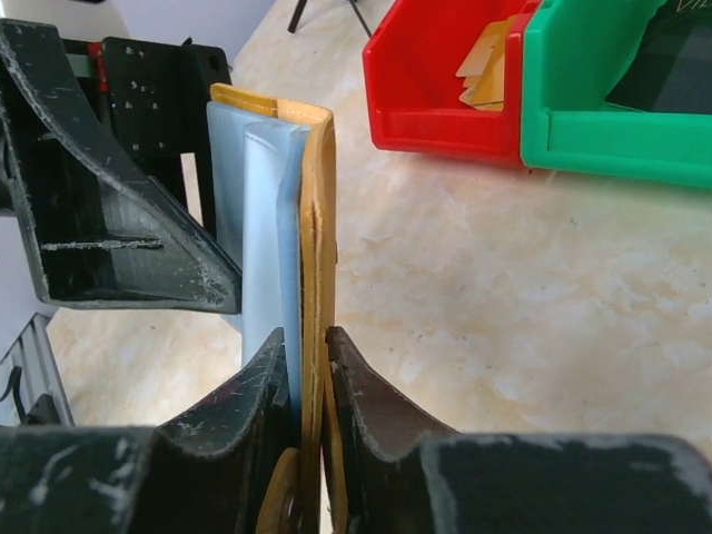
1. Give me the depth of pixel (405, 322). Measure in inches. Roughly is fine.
about 12 inches
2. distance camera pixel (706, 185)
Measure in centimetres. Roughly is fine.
about 21 centimetres
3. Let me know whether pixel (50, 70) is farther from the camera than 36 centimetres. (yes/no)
no
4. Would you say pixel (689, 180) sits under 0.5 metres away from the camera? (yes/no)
yes
